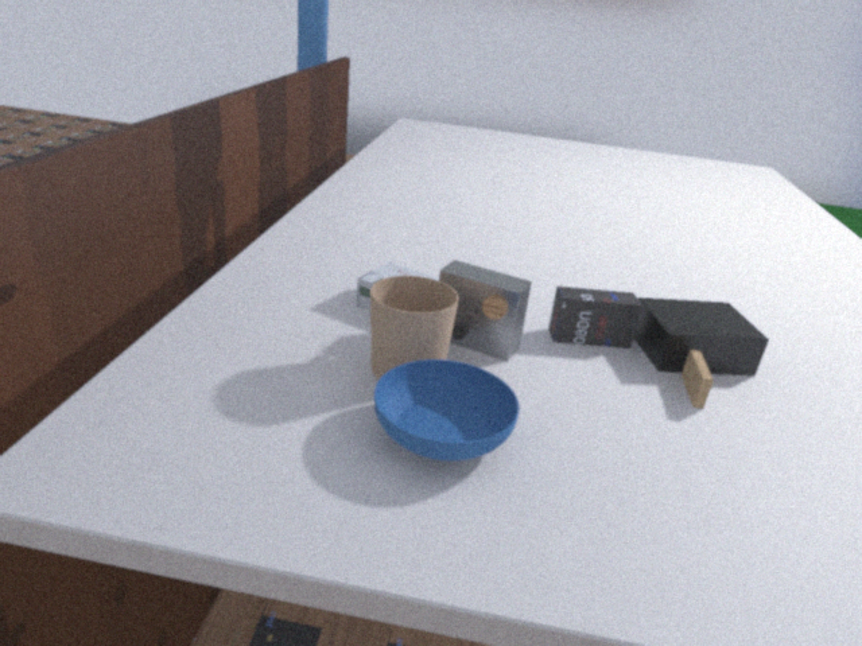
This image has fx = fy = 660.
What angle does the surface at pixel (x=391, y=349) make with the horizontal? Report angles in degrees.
86

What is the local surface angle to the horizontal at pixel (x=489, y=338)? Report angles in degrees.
90

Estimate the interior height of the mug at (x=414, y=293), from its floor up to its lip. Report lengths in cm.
9

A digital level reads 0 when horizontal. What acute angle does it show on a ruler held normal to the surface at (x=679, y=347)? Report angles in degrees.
0

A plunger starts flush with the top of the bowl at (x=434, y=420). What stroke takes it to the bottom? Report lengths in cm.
3

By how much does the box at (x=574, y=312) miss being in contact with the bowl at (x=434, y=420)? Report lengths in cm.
17

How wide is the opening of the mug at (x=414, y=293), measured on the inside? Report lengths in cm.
9

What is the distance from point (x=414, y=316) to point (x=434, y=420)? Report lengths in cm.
10

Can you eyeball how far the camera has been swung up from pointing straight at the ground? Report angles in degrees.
63

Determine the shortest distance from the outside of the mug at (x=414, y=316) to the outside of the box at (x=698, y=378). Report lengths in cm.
26

